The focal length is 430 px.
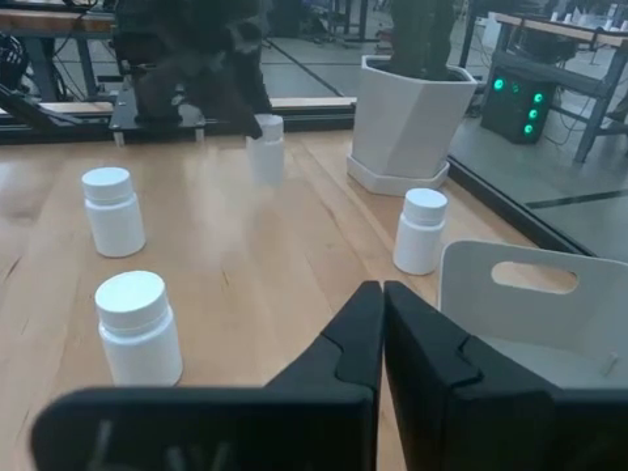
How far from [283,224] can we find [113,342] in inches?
9.11

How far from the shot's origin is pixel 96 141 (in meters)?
0.61

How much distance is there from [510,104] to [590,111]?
60.0cm

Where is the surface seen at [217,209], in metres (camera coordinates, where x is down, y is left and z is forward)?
(-0.027, 0.102, 0.464)

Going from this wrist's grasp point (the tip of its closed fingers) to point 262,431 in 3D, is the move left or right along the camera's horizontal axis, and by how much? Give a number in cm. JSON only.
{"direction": "left", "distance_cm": 2.2}

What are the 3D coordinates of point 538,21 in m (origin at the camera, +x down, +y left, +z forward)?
(-1.668, -1.749, 3.166)

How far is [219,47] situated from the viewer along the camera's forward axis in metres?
0.40

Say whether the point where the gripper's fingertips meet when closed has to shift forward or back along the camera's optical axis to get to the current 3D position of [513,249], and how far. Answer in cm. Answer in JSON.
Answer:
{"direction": "forward", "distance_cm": 17.2}

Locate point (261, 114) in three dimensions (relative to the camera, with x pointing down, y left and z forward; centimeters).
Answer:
(-13.0, 5.6, 46.0)

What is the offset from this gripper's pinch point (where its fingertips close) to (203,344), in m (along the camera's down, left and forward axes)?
(0.058, 0.095, 0.196)

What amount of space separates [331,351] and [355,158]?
1.618ft

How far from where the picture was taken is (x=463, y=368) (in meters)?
0.06

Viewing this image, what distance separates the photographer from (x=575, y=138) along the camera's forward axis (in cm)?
327.3

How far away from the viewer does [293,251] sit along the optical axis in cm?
40.4

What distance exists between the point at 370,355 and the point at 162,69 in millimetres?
343

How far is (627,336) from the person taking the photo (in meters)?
0.27

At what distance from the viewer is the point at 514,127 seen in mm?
3409

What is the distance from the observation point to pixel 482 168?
2927 mm

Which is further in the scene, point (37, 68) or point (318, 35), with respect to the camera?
point (318, 35)

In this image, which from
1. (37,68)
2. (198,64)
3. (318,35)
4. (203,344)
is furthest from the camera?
(318,35)

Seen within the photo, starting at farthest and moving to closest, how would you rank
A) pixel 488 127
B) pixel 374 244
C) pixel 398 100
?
1. pixel 488 127
2. pixel 398 100
3. pixel 374 244

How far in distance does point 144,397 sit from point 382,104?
474 millimetres

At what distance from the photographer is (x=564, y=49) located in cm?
331.2

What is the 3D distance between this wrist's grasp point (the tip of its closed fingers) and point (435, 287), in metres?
0.28

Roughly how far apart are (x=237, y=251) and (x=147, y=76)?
12.71 inches

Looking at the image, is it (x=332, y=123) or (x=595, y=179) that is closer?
(x=332, y=123)

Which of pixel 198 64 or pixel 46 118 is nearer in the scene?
pixel 198 64
